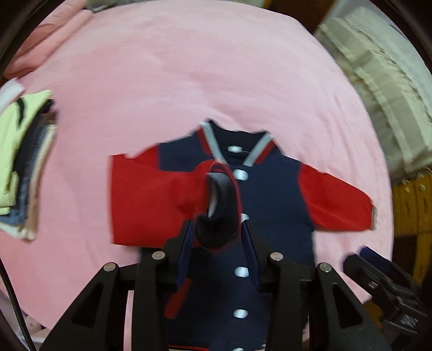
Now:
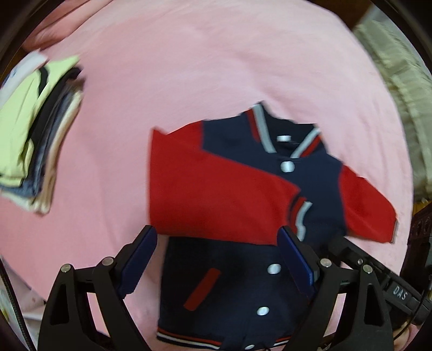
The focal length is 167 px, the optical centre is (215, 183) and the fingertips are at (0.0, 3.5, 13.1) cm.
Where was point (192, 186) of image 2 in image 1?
[153, 203]
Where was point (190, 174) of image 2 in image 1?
[150, 192]
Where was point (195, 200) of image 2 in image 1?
[156, 215]
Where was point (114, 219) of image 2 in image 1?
[91, 240]
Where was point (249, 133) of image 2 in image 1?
[201, 149]
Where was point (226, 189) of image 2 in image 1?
[182, 202]
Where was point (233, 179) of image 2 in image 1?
[188, 192]
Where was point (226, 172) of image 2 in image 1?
[181, 187]
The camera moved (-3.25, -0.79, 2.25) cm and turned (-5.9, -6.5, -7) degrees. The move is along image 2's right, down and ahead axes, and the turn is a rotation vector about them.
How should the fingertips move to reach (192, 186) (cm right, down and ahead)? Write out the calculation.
Same point in image 1: (153, 203)
Lens distortion: too large to triangulate
Estimated depth ≈ 20.3 cm
Right of the camera = (x − centre x) × depth ÷ focal length = (192 − 215) × 20.3 ÷ 167 = -2.8 cm
Down from the camera = (y − centre y) × depth ÷ focal length = (186 − 183) × 20.3 ÷ 167 = 0.4 cm
From the fingertips = (right, down, depth) − fingertips = (-2.8, 0.4, 20.3) − (0.0, 3.5, 13.1) = (-2.8, -3.1, 7.2) cm
Between the fingers? no
